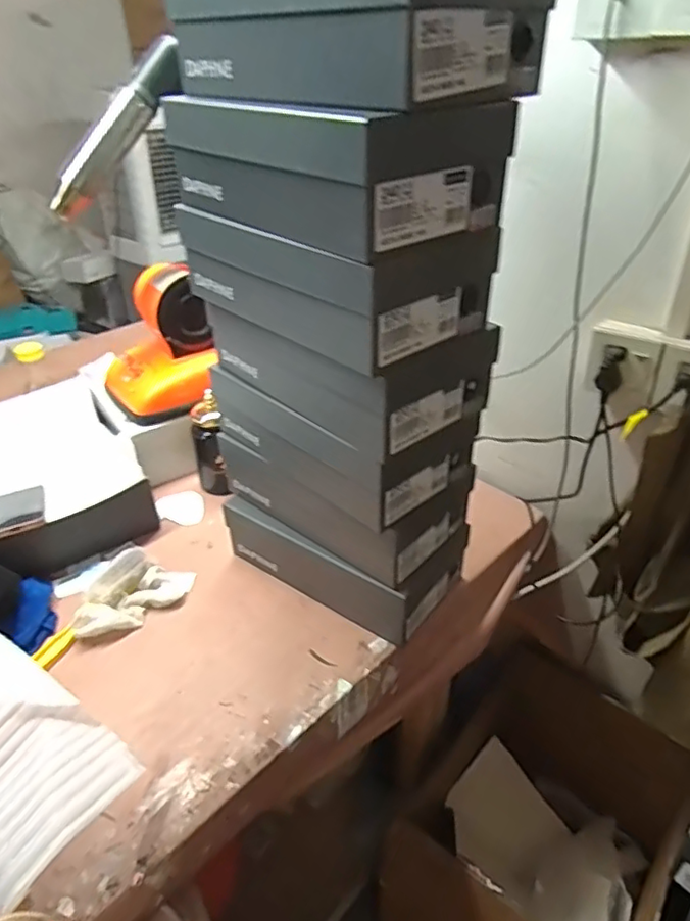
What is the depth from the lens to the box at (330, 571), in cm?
84.9
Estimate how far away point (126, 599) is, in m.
0.80
